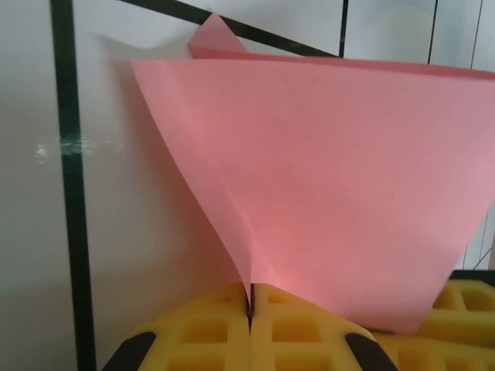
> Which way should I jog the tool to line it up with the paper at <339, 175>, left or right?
right
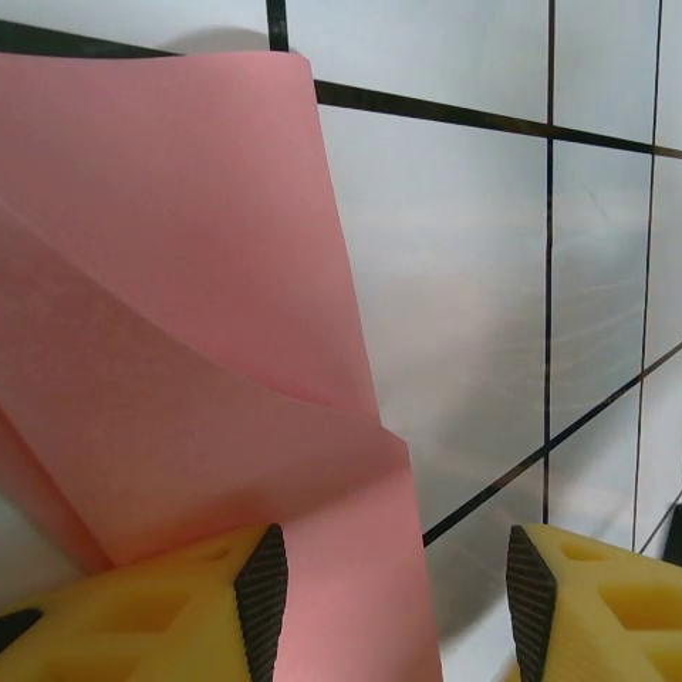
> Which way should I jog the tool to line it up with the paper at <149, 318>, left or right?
left
